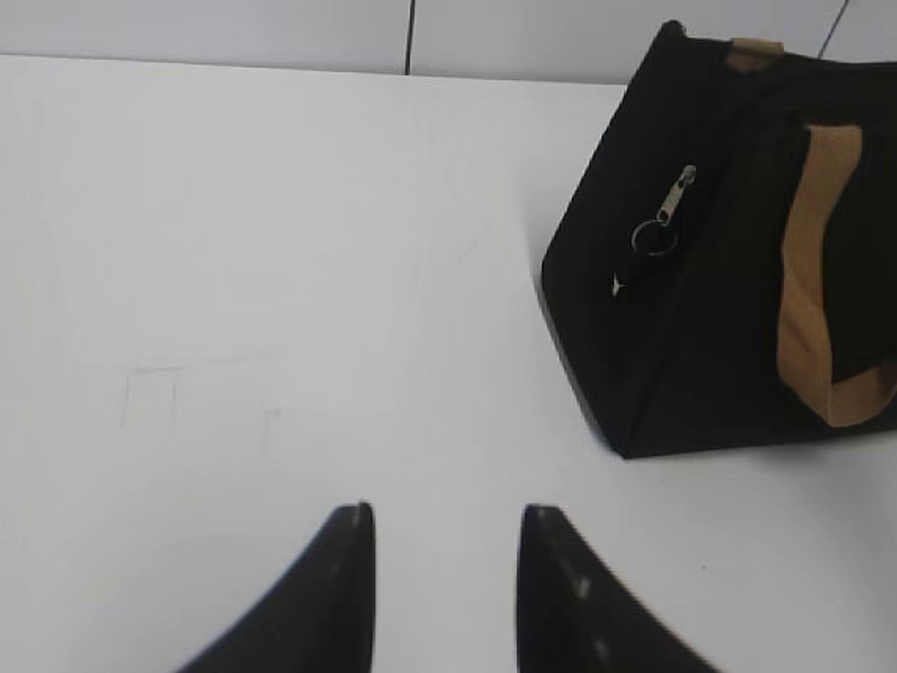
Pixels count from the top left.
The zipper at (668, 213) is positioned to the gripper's right.
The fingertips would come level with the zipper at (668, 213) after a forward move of 0.262 meters.
